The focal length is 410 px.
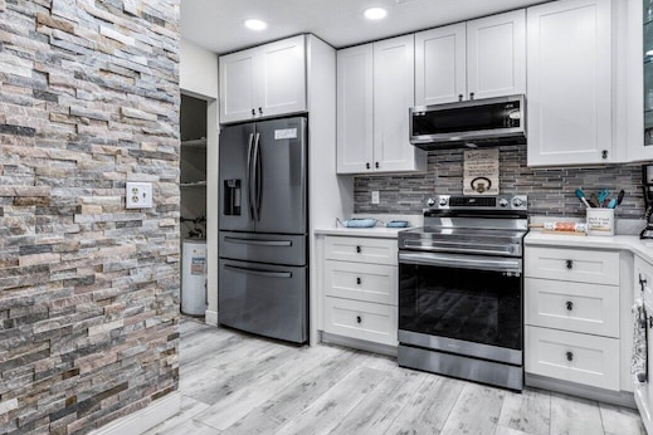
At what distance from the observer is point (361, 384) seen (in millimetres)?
2471

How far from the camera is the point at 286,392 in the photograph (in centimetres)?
238

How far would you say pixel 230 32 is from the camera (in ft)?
9.86

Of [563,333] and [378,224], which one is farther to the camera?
[378,224]

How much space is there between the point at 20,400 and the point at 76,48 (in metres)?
1.36

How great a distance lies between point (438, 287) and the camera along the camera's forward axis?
2.52 m

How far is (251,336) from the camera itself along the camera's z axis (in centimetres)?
334

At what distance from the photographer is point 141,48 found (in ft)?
6.37

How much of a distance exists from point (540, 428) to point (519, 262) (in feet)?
2.70

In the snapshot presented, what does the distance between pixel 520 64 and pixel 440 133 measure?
2.13ft

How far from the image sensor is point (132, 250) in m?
1.93

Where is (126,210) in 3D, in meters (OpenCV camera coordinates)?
(-0.89, -0.03, 1.90)

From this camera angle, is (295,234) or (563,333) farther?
(295,234)

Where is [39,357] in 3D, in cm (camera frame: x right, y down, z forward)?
(-108, 53, 164)

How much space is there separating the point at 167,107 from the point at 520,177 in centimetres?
229

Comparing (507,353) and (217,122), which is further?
(217,122)

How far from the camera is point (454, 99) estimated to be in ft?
9.10

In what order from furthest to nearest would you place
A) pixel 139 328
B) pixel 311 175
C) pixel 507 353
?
pixel 311 175, pixel 507 353, pixel 139 328

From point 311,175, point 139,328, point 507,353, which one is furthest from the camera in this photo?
point 311,175

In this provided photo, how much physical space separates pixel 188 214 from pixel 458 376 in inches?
125

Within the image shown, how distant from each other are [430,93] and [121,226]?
83.5 inches

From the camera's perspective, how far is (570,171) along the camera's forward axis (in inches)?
105

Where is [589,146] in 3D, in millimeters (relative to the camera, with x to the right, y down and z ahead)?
(1571, -425, 2378)
